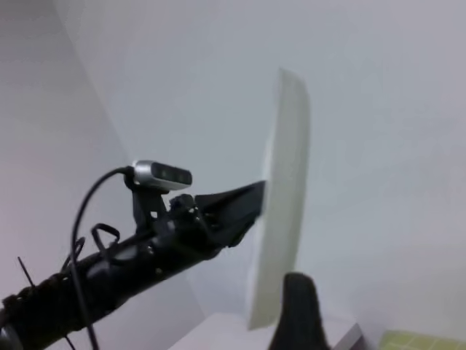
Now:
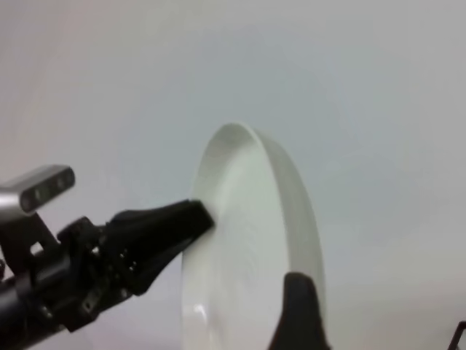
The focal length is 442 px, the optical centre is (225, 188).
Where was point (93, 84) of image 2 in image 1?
[207, 46]
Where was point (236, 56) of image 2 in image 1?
[359, 13]
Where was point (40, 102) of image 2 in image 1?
[156, 64]
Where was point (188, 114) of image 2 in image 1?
[301, 75]
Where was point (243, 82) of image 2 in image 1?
[365, 40]
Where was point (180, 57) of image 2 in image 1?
[297, 16]
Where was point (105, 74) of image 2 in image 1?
[220, 35]
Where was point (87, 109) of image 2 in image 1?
[199, 70]
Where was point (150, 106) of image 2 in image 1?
[262, 68]
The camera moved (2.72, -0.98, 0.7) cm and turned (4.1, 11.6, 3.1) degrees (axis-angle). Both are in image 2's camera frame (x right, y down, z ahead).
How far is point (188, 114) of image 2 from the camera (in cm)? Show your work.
In image 1: (301, 75)
Lens distortion: small
Without the rotation = (301, 75) rotated by (-4.1, -11.6, -3.1) degrees = (205, 108)
Parallax in x = 205 - 188 = 17 px
Pixels from centre = 205 - 225 = -20 px
Depth = (focal length * move right - pixels from centre * move ahead) / parallax = (442 * 2.72 - (-20) * 0.7) / 17 = (1202.24 - (-14)) / 17 = 1216.24 / 17 = 71.5 cm
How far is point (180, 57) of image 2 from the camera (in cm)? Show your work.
In image 1: (297, 16)
Lens distortion: small
Without the rotation = (297, 16) rotated by (-4.1, -11.6, -3.1) degrees = (198, 52)
Parallax in x = 198 - 180 = 18 px
Pixels from centre = 198 - 225 = -27 px
Depth = (focal length * move right - pixels from centre * move ahead) / parallax = (442 * 2.72 - (-27) * 0.7) / 18 = (1202.24 - (-18.9)) / 18 = 1221.14 / 18 = 67.8 cm
